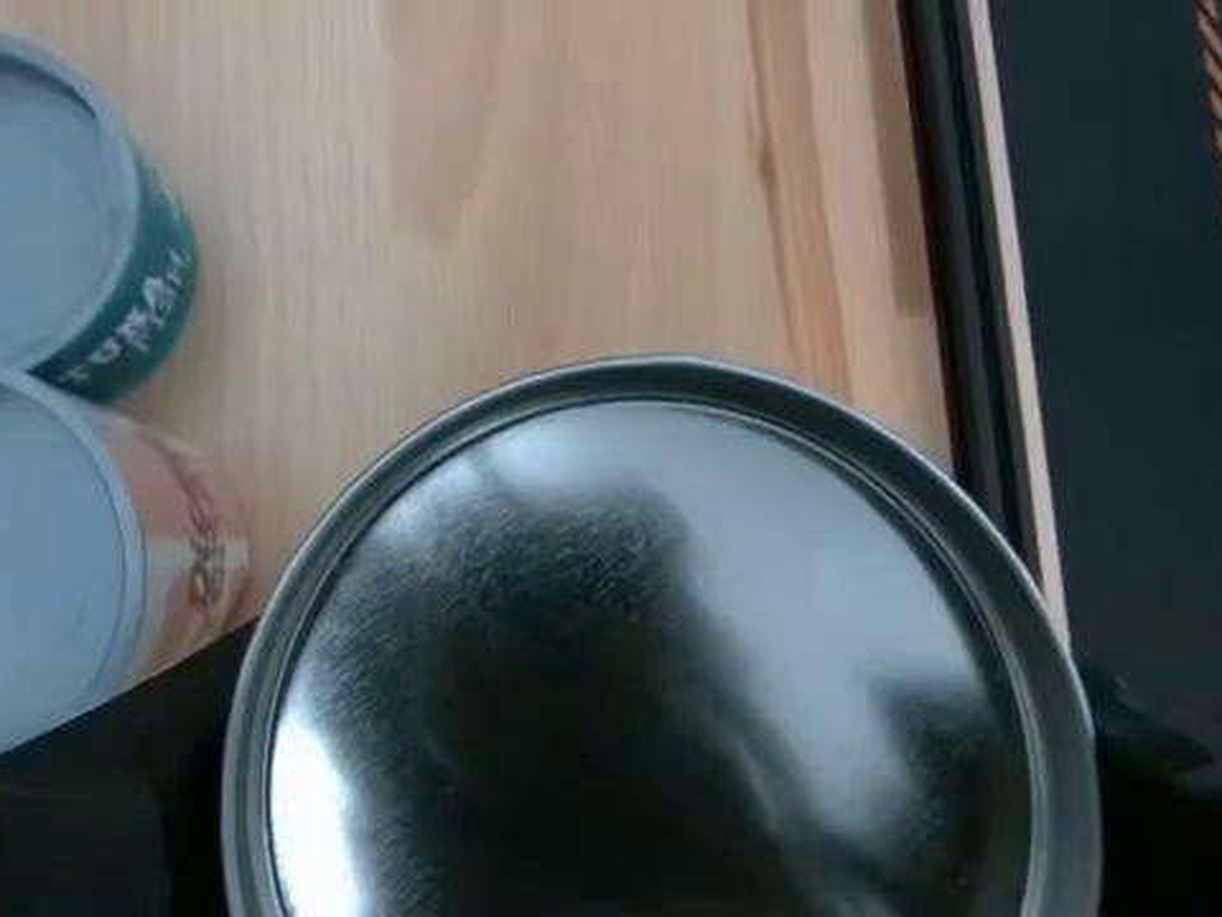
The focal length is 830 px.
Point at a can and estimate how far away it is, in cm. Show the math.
Location: (655, 648)
Edge pixels: (253, 636), (1052, 636)
Size in pixels = 1052 − 253 = 799 px
Physical size ≈ 6.4 cm
Distance from the camera = focal length × physical size ÷ size in pixels = 830 × 6.4 ÷ 799 = 6.6 cm
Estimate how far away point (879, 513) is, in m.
0.07
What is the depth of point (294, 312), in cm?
18.1
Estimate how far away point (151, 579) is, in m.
0.12
